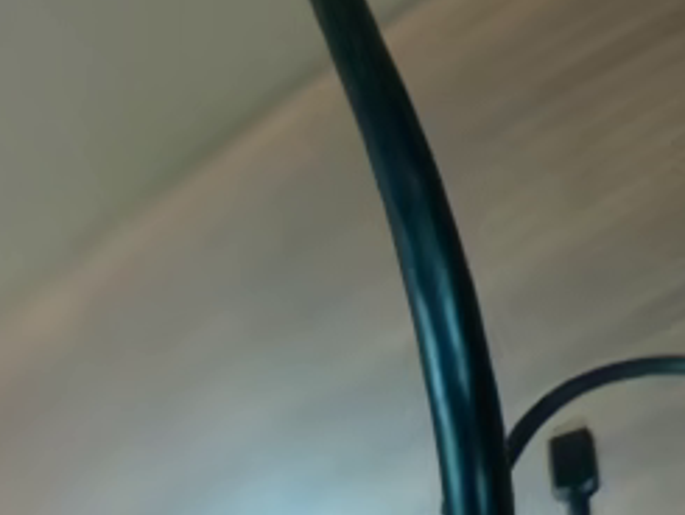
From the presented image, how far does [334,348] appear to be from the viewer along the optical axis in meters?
0.49

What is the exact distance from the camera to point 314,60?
1.774ft

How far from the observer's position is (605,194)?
16.09 inches

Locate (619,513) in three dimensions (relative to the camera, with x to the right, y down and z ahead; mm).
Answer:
(117, 108, 372)

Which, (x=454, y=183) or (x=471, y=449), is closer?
(x=471, y=449)

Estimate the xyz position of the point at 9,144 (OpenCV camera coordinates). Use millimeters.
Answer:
(-182, -64, 537)

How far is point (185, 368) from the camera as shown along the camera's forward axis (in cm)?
55.8

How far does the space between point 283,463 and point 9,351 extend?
27.0 centimetres

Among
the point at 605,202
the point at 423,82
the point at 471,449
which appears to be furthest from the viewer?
the point at 423,82

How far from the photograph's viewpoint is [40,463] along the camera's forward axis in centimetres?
62.3

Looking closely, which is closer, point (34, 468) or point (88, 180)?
point (88, 180)

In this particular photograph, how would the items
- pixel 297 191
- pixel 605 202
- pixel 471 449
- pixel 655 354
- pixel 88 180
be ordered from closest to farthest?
1. pixel 471 449
2. pixel 655 354
3. pixel 605 202
4. pixel 297 191
5. pixel 88 180

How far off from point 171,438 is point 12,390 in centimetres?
16.5

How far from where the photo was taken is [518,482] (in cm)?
40.5

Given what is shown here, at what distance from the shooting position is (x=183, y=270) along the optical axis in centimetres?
57.9

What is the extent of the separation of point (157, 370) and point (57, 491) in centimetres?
10.7

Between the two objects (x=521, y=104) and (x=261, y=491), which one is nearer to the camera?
(x=521, y=104)

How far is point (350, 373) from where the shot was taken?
479mm

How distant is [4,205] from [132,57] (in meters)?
0.14

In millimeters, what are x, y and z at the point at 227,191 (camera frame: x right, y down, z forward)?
(-67, -40, 570)

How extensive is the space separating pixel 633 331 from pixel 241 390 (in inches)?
9.18

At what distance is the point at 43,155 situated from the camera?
55.3cm

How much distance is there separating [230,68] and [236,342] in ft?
0.51
